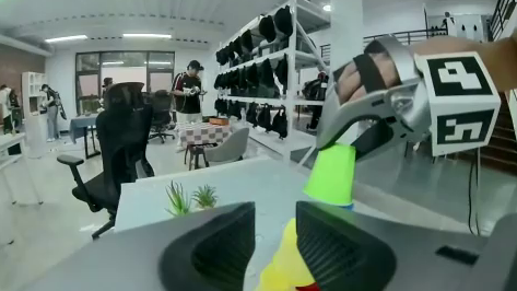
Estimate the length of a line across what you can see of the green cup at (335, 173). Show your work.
True size ≈ 5.6 cm
Edge pixels: (311, 170), (353, 176)
Size in the image = √((353 − 311)² + (176 − 170)²) = 42 px
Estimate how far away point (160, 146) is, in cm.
311.3
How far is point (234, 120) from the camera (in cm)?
229.9
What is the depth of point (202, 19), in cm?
346.0
